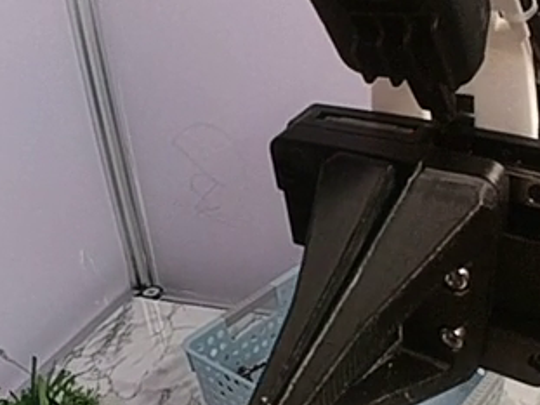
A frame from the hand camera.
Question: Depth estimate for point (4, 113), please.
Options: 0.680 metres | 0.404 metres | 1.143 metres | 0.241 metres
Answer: 0.680 metres

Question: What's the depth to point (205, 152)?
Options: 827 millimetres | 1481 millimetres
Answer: 827 millimetres

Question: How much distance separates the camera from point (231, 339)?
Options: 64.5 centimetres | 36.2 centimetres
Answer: 64.5 centimetres

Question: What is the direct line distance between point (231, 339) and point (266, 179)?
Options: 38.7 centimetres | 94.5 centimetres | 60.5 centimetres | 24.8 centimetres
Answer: 24.8 centimetres

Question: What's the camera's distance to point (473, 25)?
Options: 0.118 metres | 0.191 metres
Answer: 0.118 metres

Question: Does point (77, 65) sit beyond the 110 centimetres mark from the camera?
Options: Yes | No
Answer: No

